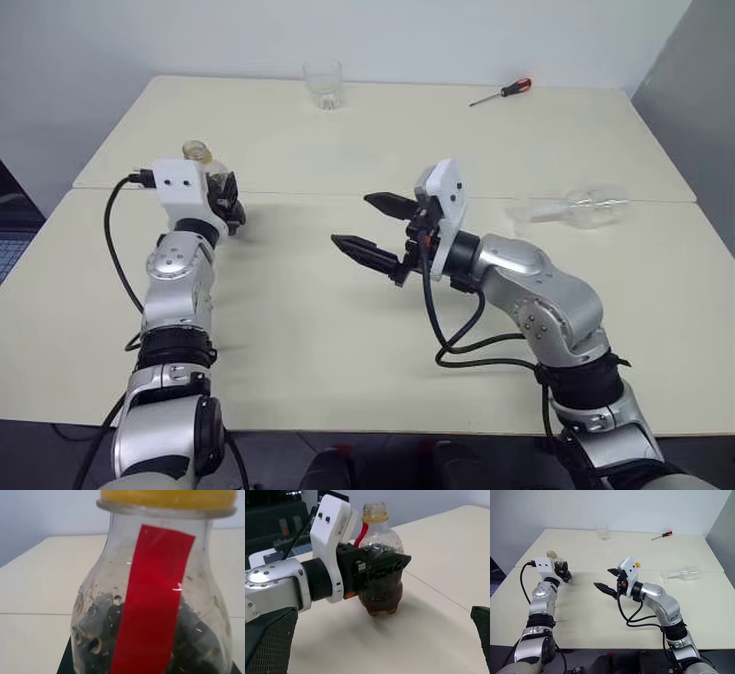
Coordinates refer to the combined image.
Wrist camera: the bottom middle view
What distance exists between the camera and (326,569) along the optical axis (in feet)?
0.935

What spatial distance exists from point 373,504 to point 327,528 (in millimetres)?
96

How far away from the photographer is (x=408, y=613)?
0.384 metres

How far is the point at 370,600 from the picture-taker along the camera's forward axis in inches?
14.03

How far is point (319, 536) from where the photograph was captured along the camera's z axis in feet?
0.906

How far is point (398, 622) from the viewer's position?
0.369 m

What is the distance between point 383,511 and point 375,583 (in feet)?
0.303

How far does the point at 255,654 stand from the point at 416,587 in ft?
1.300

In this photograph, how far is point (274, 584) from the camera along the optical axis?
0.825 ft

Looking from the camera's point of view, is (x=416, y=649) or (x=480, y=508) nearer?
(x=416, y=649)

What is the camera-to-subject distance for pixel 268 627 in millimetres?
74

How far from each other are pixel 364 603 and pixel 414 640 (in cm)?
8.6

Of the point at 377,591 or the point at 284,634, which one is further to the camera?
the point at 377,591

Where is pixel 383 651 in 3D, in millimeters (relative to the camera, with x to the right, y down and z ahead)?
(20, 87, 323)

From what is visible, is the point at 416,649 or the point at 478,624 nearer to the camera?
the point at 478,624

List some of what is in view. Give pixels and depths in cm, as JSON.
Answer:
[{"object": "bottle", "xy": [381, 591], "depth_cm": 34.7}]

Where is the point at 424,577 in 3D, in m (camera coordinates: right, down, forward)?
(0.100, -0.007, 0.470)

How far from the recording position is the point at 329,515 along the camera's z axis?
0.268m
